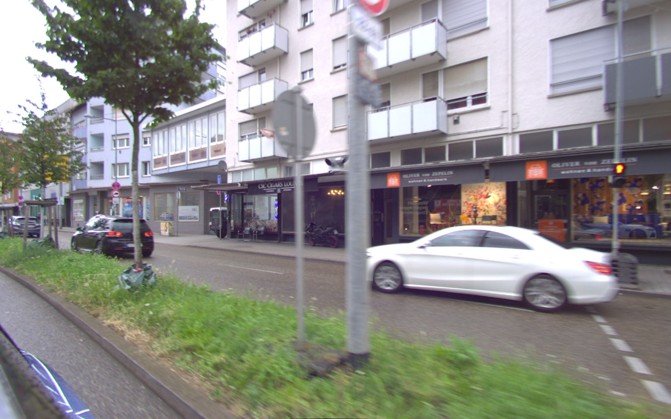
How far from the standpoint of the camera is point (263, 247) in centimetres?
1796

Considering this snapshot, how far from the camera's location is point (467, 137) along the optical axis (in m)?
13.0

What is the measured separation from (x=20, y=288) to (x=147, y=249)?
15.2 ft

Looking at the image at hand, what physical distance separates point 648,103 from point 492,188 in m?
5.37

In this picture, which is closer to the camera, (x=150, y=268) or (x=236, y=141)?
(x=150, y=268)

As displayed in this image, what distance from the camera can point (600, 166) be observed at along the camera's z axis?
28.9 feet

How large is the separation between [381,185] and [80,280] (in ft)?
30.3

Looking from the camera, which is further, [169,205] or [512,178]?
[169,205]

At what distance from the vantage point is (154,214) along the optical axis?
2996cm

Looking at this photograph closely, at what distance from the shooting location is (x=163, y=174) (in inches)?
1133

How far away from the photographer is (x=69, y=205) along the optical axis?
44030 mm

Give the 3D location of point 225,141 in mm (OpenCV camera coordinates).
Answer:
(-6677, -4158, 22343)

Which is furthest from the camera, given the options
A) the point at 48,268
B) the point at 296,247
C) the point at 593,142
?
the point at 296,247

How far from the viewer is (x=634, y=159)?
8.41m

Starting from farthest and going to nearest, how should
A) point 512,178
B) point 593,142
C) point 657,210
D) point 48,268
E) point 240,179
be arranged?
point 240,179
point 657,210
point 593,142
point 512,178
point 48,268

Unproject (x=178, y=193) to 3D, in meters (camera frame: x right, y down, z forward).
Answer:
(-12.64, -1.18, 29.08)

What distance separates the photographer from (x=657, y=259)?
5114 mm

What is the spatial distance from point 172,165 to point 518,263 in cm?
2755

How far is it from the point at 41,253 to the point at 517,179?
13404 millimetres

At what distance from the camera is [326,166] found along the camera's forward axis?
1729cm

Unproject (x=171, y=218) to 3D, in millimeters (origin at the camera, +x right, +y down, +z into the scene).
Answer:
(-13322, 856, 29283)

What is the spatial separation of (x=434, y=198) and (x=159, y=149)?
926 inches
